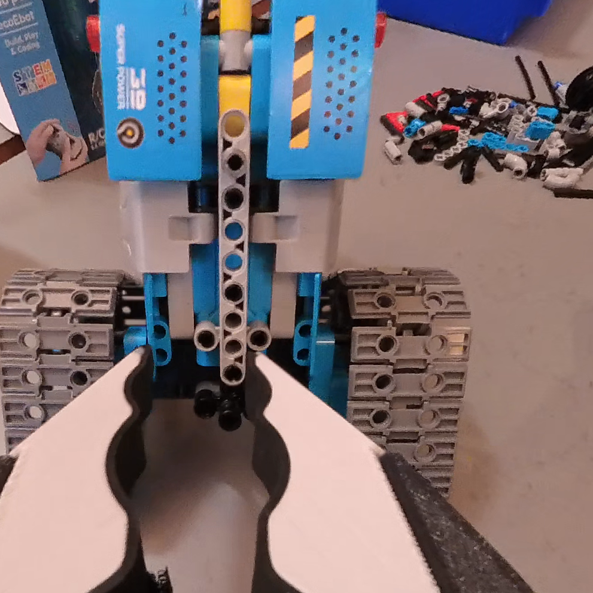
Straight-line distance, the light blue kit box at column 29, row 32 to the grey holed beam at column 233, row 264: 239 mm.
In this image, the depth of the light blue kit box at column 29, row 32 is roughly 285 mm.
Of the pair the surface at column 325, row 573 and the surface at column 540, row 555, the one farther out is the surface at column 540, row 555.
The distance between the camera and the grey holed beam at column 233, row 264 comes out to 141 mm.
